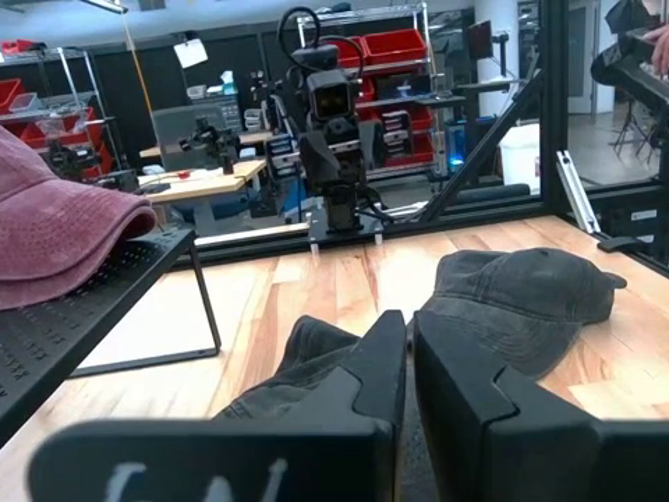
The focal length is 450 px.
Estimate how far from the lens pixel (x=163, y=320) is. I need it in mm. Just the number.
601
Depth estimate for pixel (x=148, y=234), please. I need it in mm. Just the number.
452
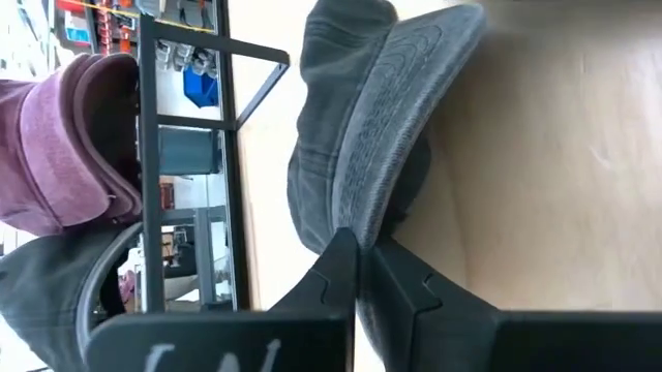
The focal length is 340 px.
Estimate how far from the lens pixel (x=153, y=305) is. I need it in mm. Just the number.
249
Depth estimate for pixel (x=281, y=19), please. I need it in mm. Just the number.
373
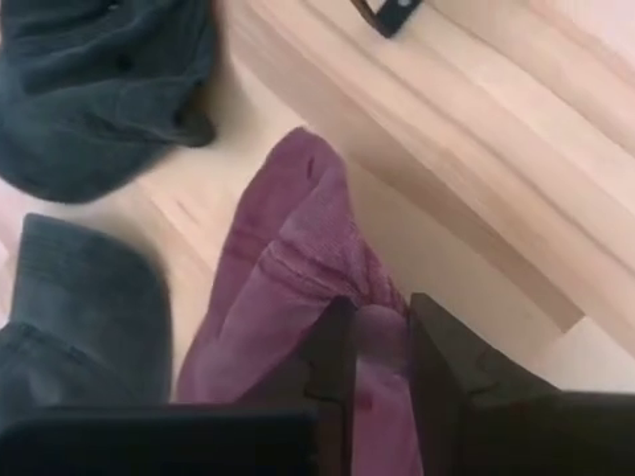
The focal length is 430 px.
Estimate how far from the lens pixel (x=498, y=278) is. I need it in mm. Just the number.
213
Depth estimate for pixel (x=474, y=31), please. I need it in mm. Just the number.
211
